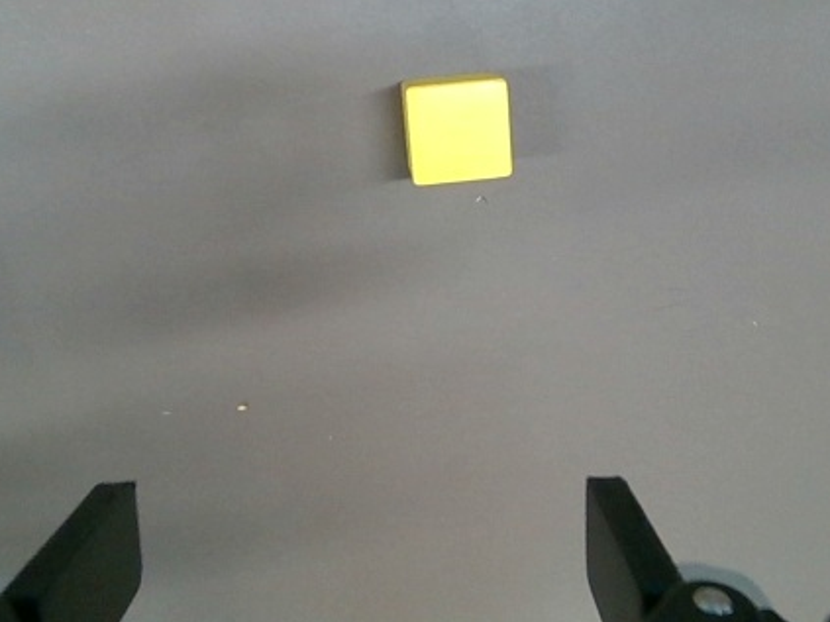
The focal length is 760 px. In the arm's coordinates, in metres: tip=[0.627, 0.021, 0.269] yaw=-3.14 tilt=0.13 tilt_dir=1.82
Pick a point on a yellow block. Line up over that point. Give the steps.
Yellow block: pixel (458, 134)
Spot straight below the gripper: (373, 209)
Offset right in the picture ≈ 0.043 m
Offset up in the picture ≈ 0.047 m
Picture right, in the arm's axes = (cos(yaw), sin(yaw)) = (cos(-3.14), sin(-3.14)) = (-1.000, -0.002)
Picture up, in the arm's axes = (-sin(yaw), cos(yaw)) = (0.002, -1.000)
Move = offset right × picture right + offset up × picture up = 0.043 × (-1.000, -0.002) + 0.047 × (0.002, -1.000) = (-0.043, -0.047) m
Target = tip + move = (0.627, 0.021) + (-0.043, -0.047) = (0.584, -0.026) m
Distance to move = √((-0.043)² + (-0.047)²) = 0.064 m
Lined up before moving (within 0.02 m)? 0.064 ≥ 0.02, so no
